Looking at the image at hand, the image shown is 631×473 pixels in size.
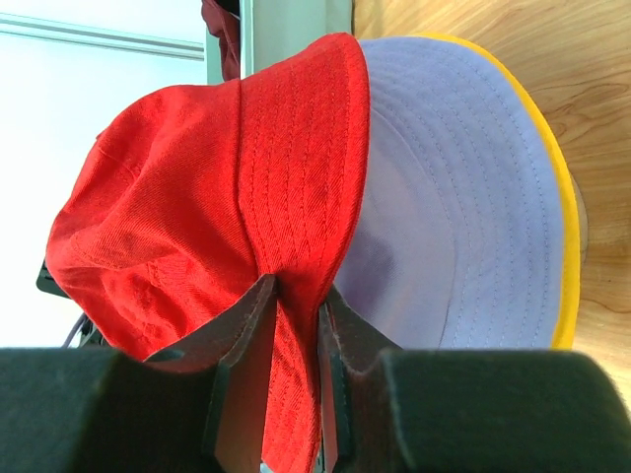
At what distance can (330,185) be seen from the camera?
0.139 meters

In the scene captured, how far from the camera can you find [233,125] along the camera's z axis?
6.32 inches

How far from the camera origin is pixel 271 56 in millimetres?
408

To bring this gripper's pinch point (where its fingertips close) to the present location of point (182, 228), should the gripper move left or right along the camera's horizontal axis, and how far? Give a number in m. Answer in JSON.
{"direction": "left", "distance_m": 0.048}

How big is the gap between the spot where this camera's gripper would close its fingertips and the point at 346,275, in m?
0.029

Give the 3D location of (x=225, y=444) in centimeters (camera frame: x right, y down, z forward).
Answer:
(-1.5, 3.5, 6.3)

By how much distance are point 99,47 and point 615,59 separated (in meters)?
0.925

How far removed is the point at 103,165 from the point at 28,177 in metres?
0.747

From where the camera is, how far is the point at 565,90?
0.804 feet

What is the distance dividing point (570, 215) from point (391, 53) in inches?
5.00

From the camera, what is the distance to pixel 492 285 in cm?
18.0

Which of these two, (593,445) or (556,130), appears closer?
(593,445)

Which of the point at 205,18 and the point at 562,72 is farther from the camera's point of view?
the point at 205,18

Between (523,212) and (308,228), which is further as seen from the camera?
(523,212)

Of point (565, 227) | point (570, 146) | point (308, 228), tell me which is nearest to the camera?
point (308, 228)

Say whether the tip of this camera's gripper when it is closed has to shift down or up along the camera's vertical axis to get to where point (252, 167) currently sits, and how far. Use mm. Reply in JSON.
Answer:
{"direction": "up", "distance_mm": 47}

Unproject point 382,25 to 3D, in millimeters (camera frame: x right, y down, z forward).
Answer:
(76, -228, 415)

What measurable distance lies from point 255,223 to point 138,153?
0.283 ft

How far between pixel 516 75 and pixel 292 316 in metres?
0.252

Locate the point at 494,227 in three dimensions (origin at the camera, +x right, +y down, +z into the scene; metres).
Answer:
(0.086, -0.003, 0.181)

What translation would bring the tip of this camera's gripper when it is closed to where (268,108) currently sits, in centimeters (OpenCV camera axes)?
(-1.1, -7.1, 0.7)

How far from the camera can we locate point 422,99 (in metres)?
0.198

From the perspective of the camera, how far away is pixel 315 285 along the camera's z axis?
133 millimetres

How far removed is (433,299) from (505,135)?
0.085 meters

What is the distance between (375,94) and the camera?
20.7 centimetres

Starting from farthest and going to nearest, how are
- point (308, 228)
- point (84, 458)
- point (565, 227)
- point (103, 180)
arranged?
point (103, 180) → point (565, 227) → point (308, 228) → point (84, 458)

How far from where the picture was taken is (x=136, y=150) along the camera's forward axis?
0.642ft
